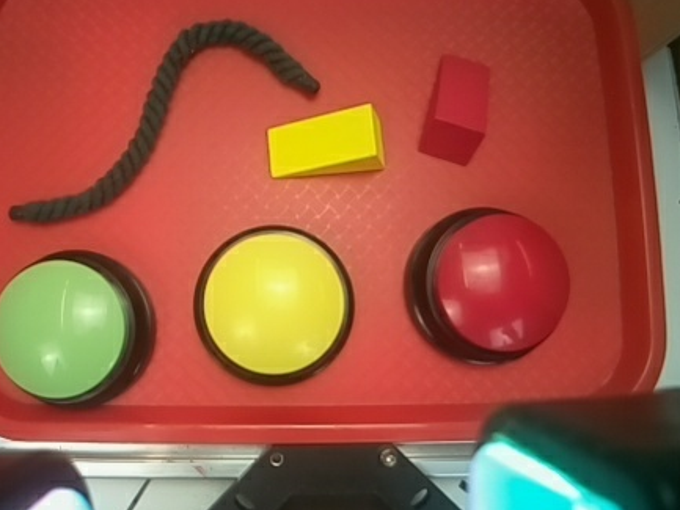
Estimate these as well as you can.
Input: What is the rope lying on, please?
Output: On the red tray.
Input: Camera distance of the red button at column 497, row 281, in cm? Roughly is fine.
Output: 28 centimeters
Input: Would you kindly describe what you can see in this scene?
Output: A red tray holds a green, a yellow and a red domed button, each with a dark base. Behind them are a yellow block, a red block and a curved dark rope. Parts of a dark gripper show along the bottom edge.
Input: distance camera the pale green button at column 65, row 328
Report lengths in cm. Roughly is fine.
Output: 25 centimeters
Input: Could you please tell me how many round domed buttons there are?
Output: There are three round domed buttons.
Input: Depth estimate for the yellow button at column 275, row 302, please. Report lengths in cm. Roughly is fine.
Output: 26 centimeters
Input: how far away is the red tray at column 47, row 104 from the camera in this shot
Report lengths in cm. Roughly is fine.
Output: 31 centimeters
